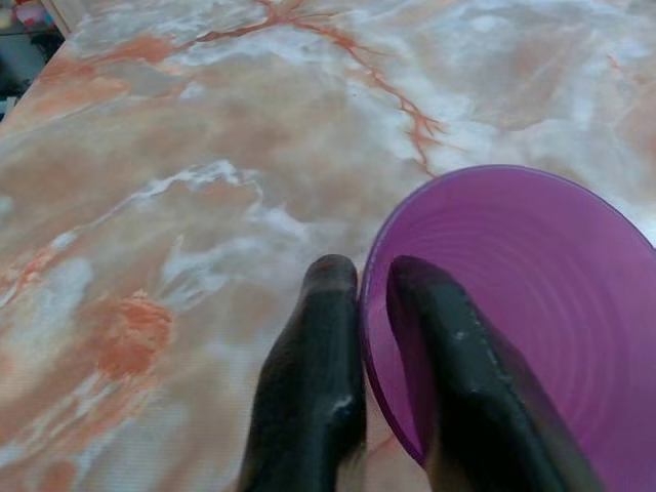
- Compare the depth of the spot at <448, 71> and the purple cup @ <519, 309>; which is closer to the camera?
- The purple cup @ <519, 309>.
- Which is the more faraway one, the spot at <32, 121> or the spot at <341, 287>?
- The spot at <32, 121>.
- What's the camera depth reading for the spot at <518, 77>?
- 0.265 m.
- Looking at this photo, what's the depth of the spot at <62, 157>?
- 0.269 m.
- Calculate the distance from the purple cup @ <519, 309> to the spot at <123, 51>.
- 0.366 m.
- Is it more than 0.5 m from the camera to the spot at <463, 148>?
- No.
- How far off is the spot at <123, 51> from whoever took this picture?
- 0.350 m.
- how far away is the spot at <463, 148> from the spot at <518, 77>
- 0.079 m.
